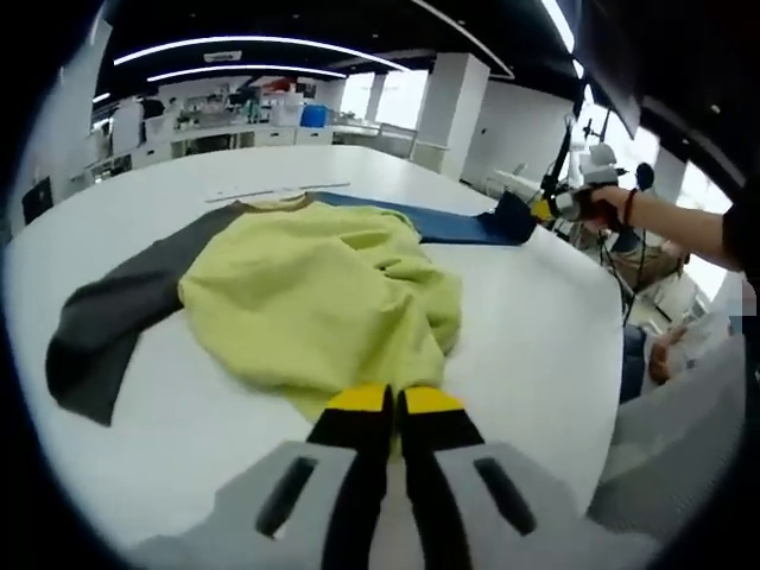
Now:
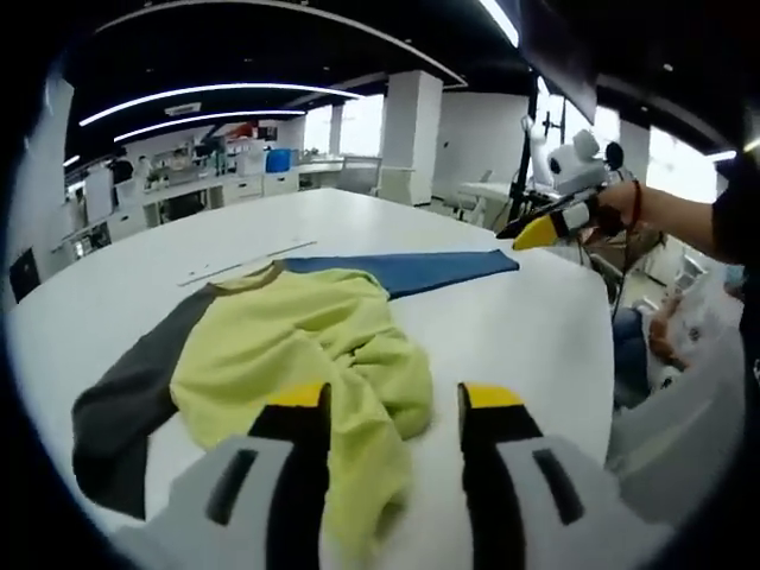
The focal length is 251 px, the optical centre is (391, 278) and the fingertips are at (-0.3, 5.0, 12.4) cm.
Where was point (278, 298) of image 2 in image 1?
[310, 220]
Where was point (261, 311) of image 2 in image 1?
[291, 228]
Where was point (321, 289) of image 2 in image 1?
[354, 218]
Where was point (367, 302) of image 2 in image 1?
[400, 234]
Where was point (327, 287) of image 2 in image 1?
[360, 218]
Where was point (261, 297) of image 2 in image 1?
[292, 218]
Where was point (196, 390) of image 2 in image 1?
[208, 288]
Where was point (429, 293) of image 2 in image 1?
[457, 246]
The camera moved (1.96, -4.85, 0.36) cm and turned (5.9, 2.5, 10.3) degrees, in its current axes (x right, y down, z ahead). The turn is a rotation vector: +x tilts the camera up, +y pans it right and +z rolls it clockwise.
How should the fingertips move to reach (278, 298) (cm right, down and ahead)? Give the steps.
In image 1: (310, 220)
Lens distortion: too large to triangulate
Depth: about 30.3 cm
Right of the camera: about -14.7 cm
Down from the camera: about 2.6 cm
Offset = (right, down, depth) - fingertips = (-14.7, 2.6, 30.3) - (-0.3, 5.0, 12.4) = (-14.4, -2.4, 17.9) cm
If I closed now, would that point be between the fingertips? no
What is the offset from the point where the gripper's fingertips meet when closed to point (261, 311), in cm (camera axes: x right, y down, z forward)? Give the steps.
In image 1: (291, 228)
Lens distortion: too large to triangulate
Depth: about 27.9 cm
Right of the camera: about -16.0 cm
Down from the camera: about 4.1 cm
Offset = (right, down, depth) - fingertips = (-16.0, 4.1, 27.9) - (-0.3, 5.0, 12.4) = (-15.7, -0.9, 15.5) cm
If I closed now, would that point be between the fingertips? no
